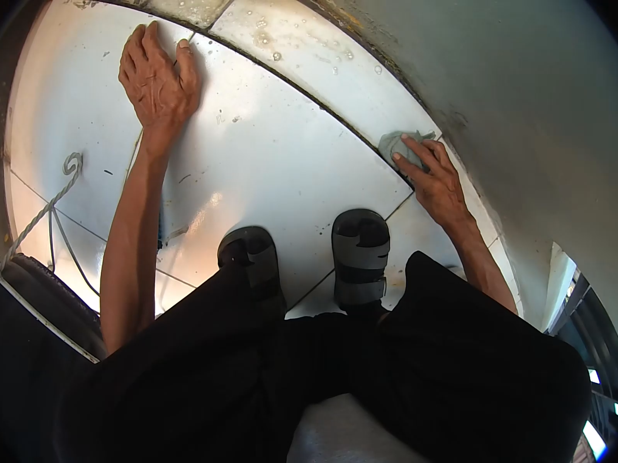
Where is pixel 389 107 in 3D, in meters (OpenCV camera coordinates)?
(0.125, -0.193, 0.320)

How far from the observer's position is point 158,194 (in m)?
0.225

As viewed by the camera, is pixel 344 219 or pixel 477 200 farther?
pixel 477 200

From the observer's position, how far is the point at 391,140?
331 mm

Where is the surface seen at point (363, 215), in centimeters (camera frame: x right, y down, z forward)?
(8.5, -2.5, 36.5)

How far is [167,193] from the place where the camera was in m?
0.313

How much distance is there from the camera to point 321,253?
0.416 m

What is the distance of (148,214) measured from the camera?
0.208 meters

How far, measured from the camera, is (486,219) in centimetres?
47.8

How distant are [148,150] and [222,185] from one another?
0.129 meters

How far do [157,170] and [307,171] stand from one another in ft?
0.651

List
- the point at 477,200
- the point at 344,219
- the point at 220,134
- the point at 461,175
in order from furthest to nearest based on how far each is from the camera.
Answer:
1. the point at 477,200
2. the point at 461,175
3. the point at 344,219
4. the point at 220,134

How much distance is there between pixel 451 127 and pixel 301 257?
1.130 feet

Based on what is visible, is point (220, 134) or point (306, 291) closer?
point (220, 134)

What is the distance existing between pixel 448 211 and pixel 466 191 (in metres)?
0.185

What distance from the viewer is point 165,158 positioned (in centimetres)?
22.6

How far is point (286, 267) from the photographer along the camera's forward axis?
429mm

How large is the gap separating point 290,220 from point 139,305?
0.821 feet

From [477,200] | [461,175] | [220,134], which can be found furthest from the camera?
[477,200]

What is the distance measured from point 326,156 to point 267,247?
167 millimetres

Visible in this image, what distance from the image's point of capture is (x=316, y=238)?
1.298ft

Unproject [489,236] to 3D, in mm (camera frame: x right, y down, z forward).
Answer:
(495, 10, 517)
